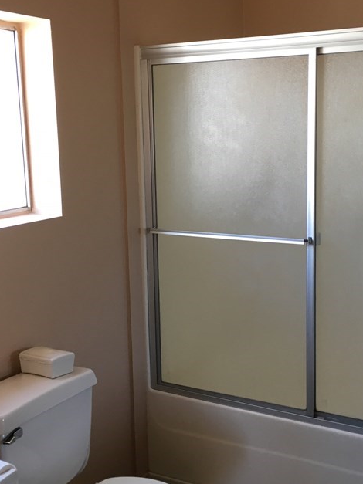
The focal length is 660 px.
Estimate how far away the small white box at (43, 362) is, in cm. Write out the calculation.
Endpoints: (18, 357), (74, 367)
Actual size ≈ 18.9 cm
Size in the image = √((74 - 18)² + (367 - 357)²) = 57 px
Distance = focal length × actual size / size in the image = 660 × 18.9 / 57 = 218.8 cm
